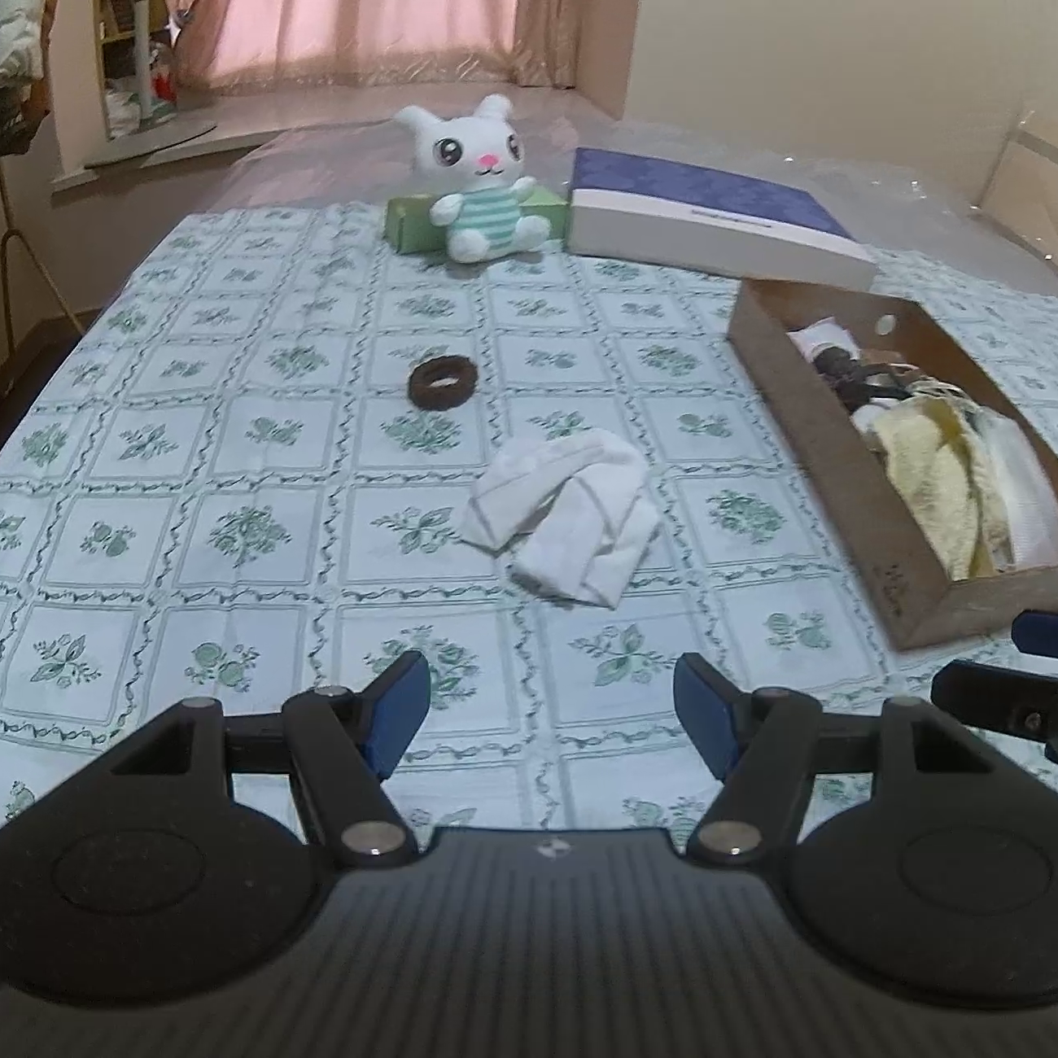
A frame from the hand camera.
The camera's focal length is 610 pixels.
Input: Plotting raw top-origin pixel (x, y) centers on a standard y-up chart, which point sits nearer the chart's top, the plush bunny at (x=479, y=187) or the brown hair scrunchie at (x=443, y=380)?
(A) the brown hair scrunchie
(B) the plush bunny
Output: A
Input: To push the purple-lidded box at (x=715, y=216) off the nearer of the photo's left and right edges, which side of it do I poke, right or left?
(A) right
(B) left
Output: B
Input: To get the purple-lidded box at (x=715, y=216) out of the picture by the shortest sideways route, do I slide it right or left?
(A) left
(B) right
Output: B
